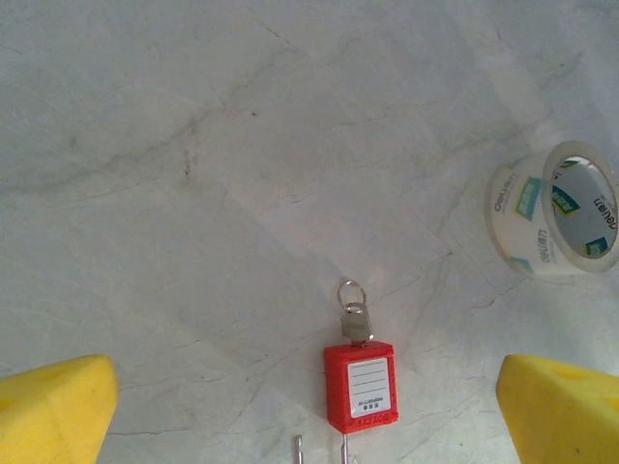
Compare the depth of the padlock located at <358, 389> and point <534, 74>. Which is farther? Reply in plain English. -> Point <534, 74> is further.
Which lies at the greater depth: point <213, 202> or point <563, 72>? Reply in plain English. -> Point <563, 72> is the more distant one.
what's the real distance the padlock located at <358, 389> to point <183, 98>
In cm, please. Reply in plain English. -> Just about 19.7 cm.
